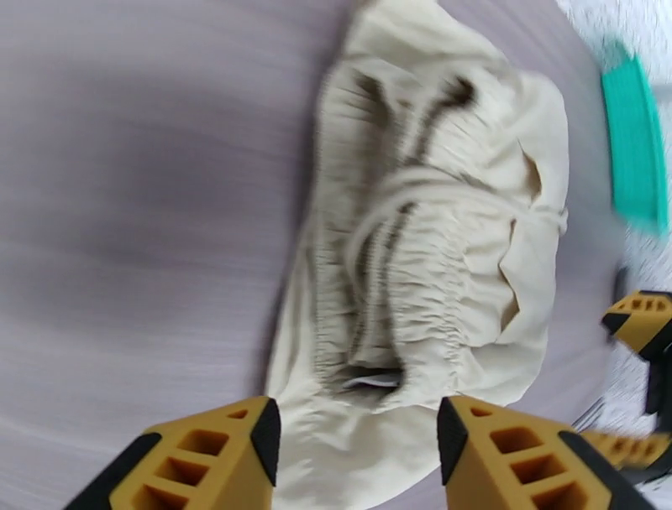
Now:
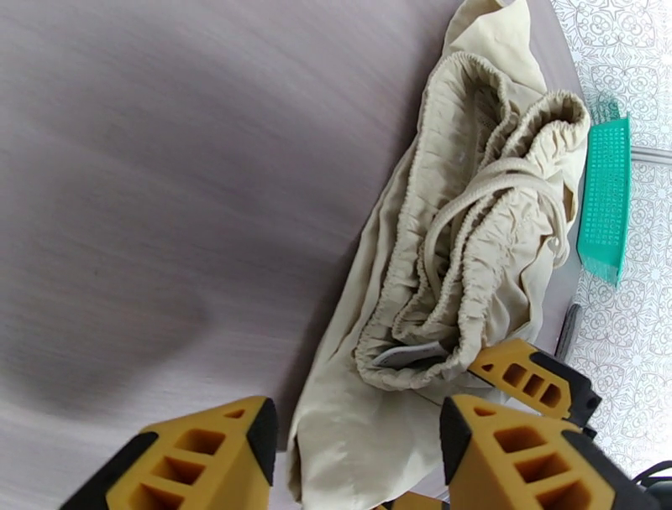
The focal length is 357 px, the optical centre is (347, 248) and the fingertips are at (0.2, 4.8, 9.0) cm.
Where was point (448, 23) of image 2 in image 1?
[346, 21]
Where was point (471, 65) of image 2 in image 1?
[358, 73]
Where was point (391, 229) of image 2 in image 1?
[310, 264]
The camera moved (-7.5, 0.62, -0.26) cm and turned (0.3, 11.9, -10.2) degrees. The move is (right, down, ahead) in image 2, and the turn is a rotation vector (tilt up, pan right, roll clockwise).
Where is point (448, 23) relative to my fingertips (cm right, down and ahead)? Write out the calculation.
Match in image 1: (346, 21)
Lens distortion: too large to triangulate
Estimated depth ≈ 18.8 cm
Right of the camera ≈ 6.7 cm
Down from the camera ≈ -14.8 cm
Offset = (right, down, depth) − fingertips = (6.7, -14.8, 18.8) − (0.2, 4.8, 9.0) = (6.5, -19.6, 9.8) cm
Is that point where the fingertips would close? no
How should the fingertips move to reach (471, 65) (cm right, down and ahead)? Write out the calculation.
Match in image 1: (358, 73)
Lens distortion: too large to triangulate
Estimated depth ≈ 15.8 cm
Right of the camera ≈ 6.5 cm
Down from the camera ≈ -9.6 cm
Offset = (right, down, depth) − fingertips = (6.5, -9.6, 15.8) − (0.2, 4.8, 9.0) = (6.3, -14.4, 6.8) cm
Is that point where the fingertips would close? no
